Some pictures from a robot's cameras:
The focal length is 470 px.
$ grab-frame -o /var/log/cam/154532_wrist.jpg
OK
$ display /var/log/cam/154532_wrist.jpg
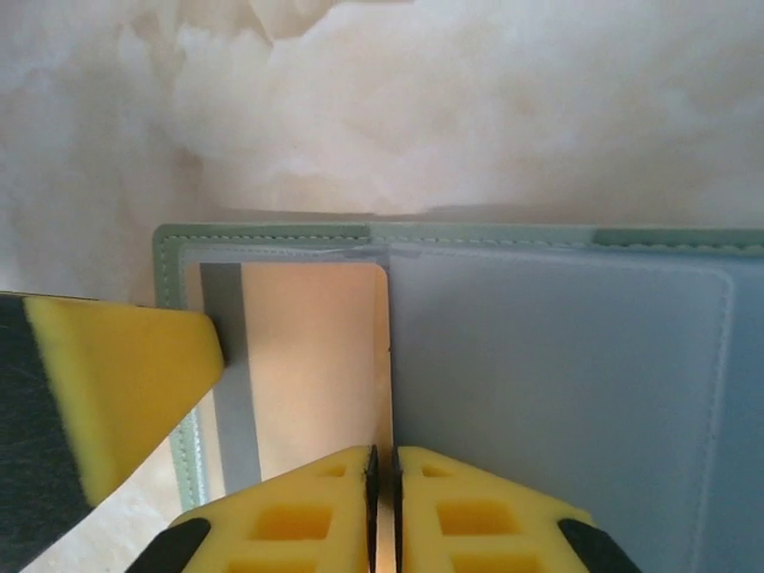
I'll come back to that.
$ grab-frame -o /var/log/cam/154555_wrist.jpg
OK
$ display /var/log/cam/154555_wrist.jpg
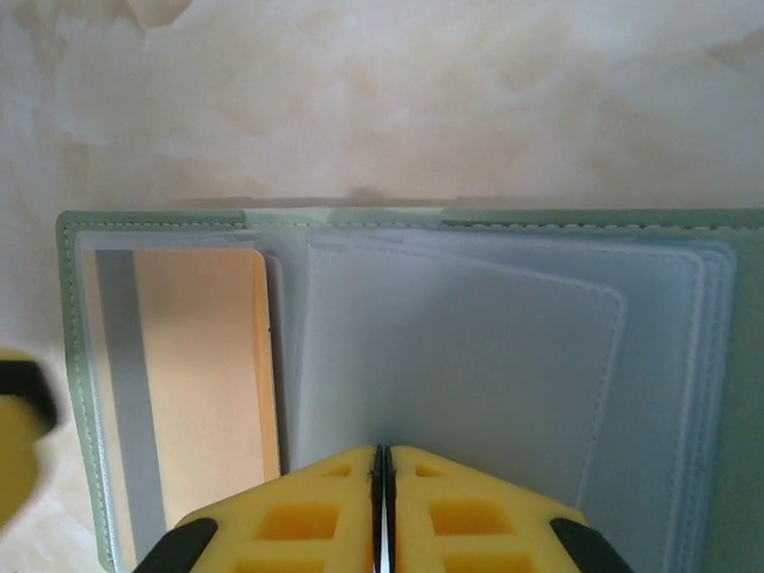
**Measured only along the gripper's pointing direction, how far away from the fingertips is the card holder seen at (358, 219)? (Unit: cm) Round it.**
2 cm

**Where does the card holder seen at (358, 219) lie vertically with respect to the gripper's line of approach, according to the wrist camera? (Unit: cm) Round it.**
up by 4 cm

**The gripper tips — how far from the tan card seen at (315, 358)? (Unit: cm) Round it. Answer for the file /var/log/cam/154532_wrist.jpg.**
3 cm

